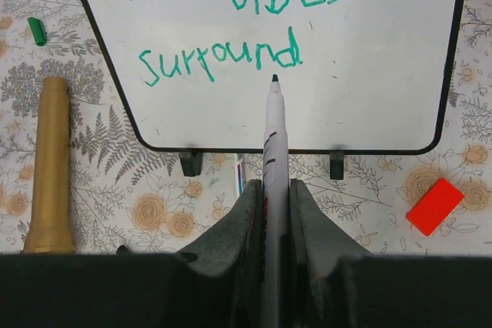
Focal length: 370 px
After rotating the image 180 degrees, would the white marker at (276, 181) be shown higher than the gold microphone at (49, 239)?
No.
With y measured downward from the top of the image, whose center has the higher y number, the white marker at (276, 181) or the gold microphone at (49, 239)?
The gold microphone.
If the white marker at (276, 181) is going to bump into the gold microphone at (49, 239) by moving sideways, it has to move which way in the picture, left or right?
Left.
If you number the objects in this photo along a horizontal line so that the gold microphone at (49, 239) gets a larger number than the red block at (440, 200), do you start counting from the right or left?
Right.
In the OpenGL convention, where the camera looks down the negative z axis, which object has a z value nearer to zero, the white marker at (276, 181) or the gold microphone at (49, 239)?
The white marker.
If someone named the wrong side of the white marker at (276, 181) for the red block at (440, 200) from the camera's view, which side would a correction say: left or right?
Right.
